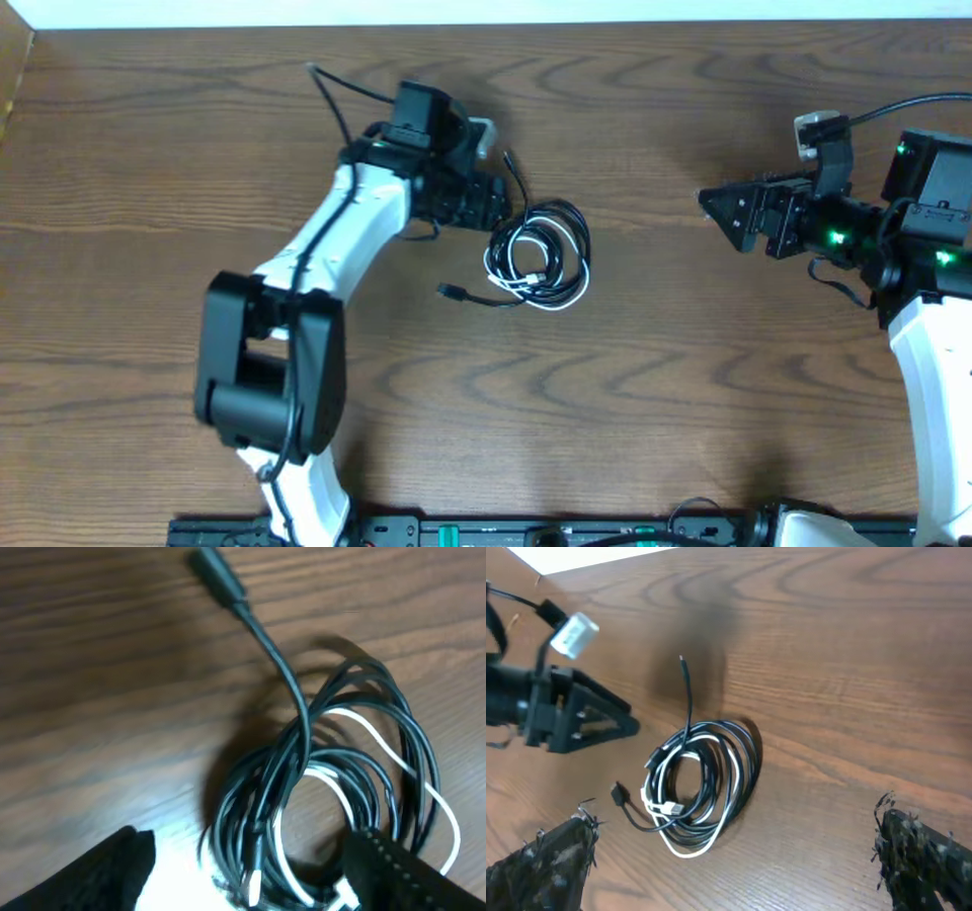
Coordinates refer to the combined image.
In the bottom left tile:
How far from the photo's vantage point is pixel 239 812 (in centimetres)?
15.5

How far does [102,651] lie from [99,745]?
0.133 ft

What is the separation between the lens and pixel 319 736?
0.184m

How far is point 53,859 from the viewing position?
14.0 cm

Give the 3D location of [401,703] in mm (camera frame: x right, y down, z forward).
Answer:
(92, -15, 188)

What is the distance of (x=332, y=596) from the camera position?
18.2 centimetres

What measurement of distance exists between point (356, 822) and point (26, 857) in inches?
6.51

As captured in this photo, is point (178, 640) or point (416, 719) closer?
point (178, 640)

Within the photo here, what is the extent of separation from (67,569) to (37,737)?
0.070m

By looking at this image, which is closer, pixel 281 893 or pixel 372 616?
pixel 281 893

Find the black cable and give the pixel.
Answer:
(369, 699)

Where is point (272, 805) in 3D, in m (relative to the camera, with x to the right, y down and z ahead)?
(0.014, 0.035, 0.150)

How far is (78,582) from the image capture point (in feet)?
0.451

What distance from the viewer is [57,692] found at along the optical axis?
0.450 feet

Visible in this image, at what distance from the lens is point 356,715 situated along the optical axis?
0.186 meters

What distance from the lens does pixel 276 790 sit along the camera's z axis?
0.151 m

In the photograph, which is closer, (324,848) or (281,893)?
(281,893)

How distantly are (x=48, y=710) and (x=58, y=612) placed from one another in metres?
0.040
